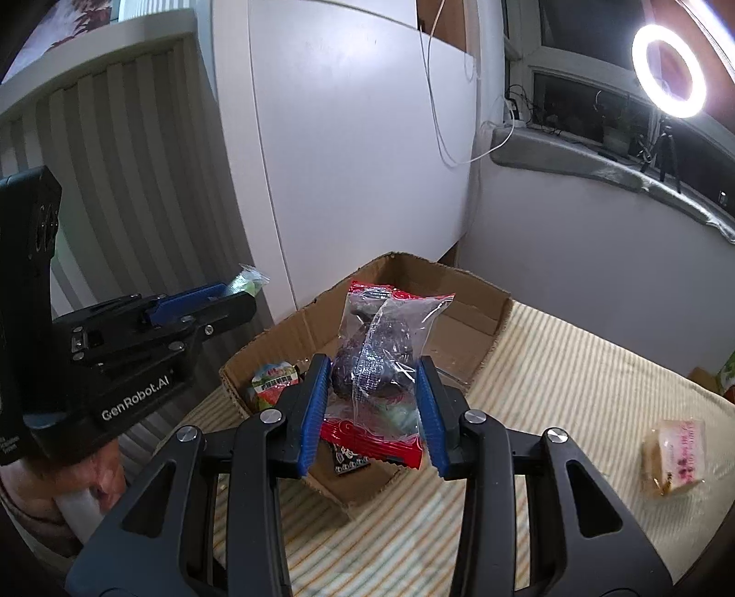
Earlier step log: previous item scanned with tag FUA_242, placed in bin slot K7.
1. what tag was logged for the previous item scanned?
The previous item's tag was FUA_242.
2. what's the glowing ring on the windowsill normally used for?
It's a ring light, normally used to give even lighting for photos or video.
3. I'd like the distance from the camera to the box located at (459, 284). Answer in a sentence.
The box located at (459, 284) lies at roughly 0.309 m from the camera.
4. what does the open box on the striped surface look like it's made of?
It looks like it's made of brown corrugated cardboard.
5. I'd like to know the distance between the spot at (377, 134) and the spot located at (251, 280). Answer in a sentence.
A string stretched from the spot at (377, 134) to the spot located at (251, 280) would measure 0.288 m.
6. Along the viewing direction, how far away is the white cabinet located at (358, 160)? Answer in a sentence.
The depth at the white cabinet located at (358, 160) is 0.333 m.
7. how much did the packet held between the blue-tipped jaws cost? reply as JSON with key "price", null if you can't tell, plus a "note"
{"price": null, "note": "can't tell the price from the photo"}
